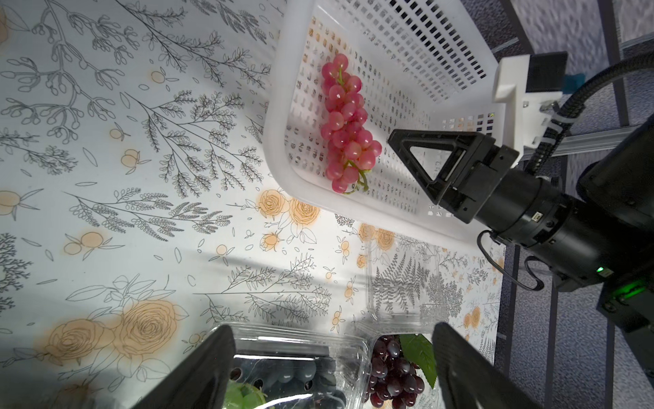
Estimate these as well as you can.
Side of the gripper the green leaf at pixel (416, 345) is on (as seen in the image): right
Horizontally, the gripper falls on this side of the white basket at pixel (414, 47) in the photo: left
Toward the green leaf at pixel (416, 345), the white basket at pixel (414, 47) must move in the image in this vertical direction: down.
